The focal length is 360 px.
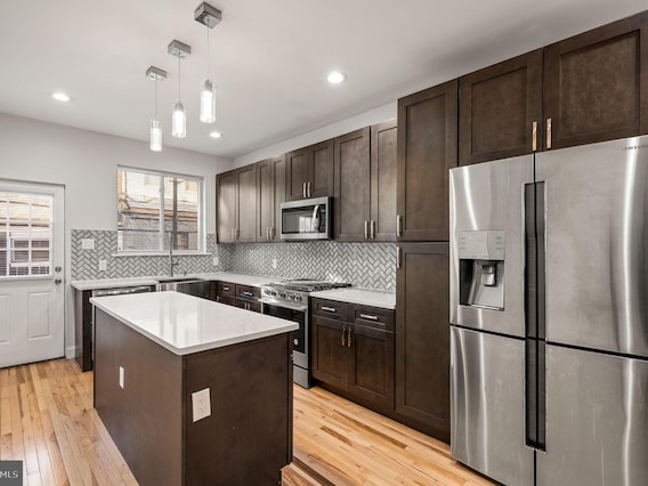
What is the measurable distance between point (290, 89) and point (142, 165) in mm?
2626

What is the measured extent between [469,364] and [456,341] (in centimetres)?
14

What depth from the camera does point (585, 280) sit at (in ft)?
5.89

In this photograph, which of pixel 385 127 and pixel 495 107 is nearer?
pixel 495 107

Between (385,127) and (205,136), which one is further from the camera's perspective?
(205,136)

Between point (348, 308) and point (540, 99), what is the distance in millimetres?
1971

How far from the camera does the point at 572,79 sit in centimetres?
191

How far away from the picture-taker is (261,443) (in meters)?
1.78

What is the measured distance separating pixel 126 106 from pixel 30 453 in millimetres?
2983

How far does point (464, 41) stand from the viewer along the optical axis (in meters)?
2.43

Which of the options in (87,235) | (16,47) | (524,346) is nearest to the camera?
(524,346)

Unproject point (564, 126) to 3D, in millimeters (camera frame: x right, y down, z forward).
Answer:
(1252, -611, 1926)

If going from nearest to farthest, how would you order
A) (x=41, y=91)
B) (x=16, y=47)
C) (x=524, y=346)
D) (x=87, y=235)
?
1. (x=524, y=346)
2. (x=16, y=47)
3. (x=41, y=91)
4. (x=87, y=235)

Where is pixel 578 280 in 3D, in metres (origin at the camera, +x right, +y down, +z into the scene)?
(1.25, 0.18, 1.82)

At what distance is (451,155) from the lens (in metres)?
2.39

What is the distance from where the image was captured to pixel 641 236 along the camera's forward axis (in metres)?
1.67

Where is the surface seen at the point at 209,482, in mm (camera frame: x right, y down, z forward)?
(-520, 1079, 1593)

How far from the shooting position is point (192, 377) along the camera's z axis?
5.01 ft

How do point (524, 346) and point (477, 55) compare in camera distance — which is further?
point (477, 55)

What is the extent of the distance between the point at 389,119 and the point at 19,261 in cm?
422

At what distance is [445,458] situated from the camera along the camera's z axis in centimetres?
233

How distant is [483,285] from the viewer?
7.18 ft

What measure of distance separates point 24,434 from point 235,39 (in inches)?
122
